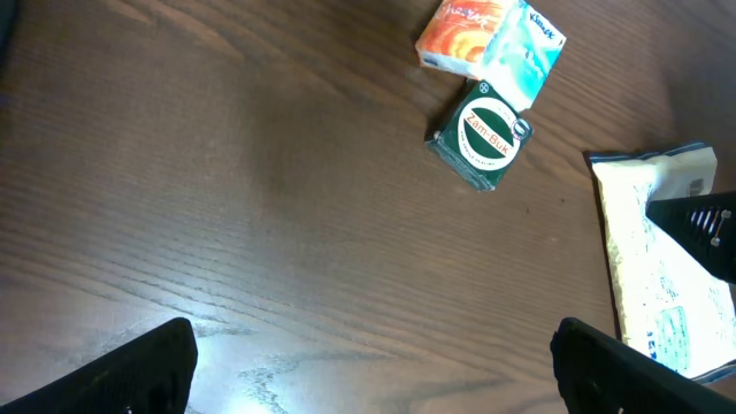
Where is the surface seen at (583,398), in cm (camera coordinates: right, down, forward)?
(4.8, 4.3, 8.3)

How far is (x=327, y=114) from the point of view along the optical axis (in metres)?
0.277

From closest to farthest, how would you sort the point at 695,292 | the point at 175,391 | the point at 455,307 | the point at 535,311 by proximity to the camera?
the point at 175,391, the point at 455,307, the point at 535,311, the point at 695,292

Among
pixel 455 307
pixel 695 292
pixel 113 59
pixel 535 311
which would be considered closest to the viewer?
pixel 113 59

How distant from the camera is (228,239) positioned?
0.259 meters

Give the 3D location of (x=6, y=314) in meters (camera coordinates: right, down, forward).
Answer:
(-0.221, 0.065, 0.224)

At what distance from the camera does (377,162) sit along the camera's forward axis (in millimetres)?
288

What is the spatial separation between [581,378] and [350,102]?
0.784ft

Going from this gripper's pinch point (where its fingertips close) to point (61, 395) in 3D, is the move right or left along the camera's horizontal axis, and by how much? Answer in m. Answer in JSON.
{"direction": "left", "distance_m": 0.048}

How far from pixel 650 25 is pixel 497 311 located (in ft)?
1.044

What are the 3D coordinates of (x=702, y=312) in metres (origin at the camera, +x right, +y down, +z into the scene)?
(0.324, 0.102, 0.361)

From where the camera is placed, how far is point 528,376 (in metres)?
0.327

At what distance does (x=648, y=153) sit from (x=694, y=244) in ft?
0.376

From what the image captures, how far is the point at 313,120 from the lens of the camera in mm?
274

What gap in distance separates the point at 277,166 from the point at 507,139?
6.92 inches

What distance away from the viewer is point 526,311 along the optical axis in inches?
12.81

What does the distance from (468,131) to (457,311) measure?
0.474 feet

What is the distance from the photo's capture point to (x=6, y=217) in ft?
0.735

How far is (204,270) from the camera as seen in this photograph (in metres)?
0.254

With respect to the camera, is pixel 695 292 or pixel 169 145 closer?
pixel 169 145

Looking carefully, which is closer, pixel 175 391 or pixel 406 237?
pixel 175 391

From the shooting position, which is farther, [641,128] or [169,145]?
[641,128]

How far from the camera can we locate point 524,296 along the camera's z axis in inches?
12.79

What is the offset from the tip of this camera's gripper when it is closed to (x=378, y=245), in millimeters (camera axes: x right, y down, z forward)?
(7, -5, 193)

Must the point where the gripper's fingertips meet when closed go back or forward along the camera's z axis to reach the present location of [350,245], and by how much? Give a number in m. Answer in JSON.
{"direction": "forward", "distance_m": 0.187}

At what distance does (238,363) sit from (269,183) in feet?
0.423

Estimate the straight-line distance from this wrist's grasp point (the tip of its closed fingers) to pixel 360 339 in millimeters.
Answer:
201
